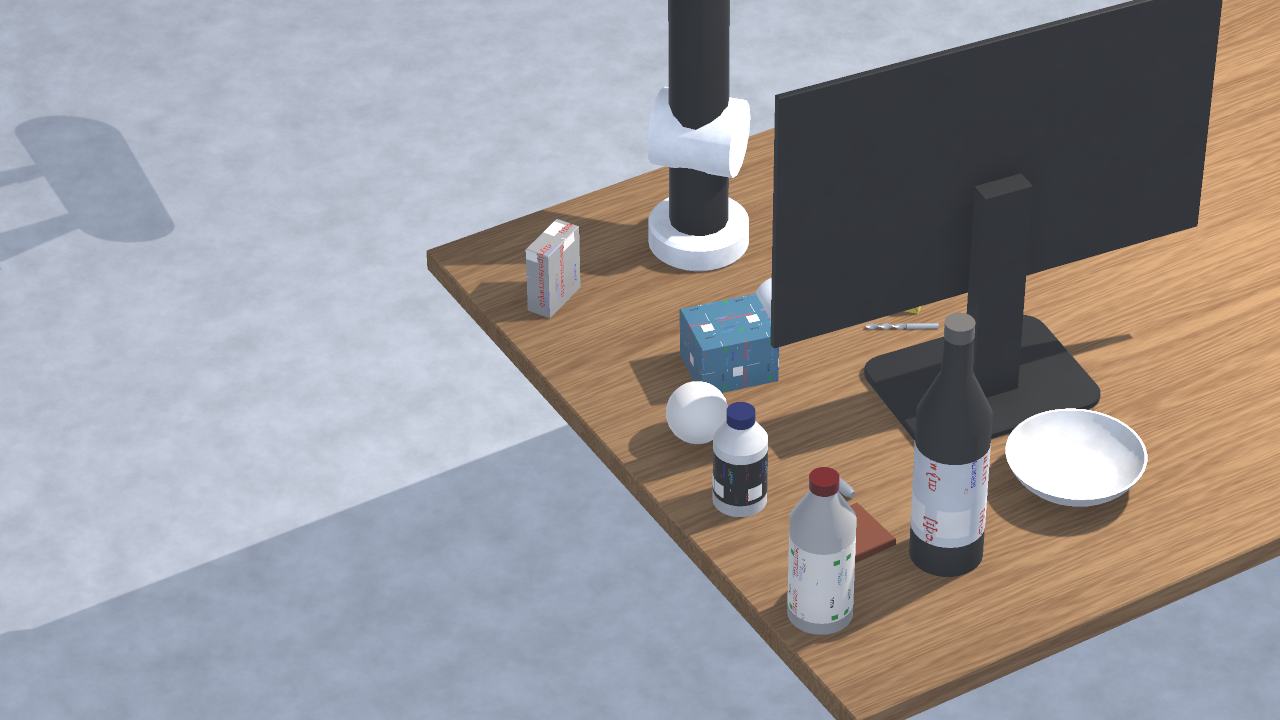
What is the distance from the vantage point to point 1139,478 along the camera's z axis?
3722 millimetres

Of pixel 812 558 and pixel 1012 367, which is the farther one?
pixel 1012 367

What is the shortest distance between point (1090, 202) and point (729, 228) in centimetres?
46.2

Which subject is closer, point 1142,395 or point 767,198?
point 1142,395

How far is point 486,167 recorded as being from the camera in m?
5.423

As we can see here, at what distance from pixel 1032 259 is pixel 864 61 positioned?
1859mm

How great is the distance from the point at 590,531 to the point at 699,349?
0.954 metres

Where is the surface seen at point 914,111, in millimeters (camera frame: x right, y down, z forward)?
(277, -251, 3620)

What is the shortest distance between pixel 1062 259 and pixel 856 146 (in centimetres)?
33.8

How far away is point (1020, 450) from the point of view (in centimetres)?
378.5

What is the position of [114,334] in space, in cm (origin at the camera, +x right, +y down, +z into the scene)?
(-74.8, -3.6, 511.3)

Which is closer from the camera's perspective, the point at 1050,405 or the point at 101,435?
the point at 1050,405

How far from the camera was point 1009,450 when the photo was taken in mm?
3763

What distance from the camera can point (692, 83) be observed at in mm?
3930

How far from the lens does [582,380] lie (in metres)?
3.915

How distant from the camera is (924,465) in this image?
358.7cm

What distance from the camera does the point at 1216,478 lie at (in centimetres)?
377.9
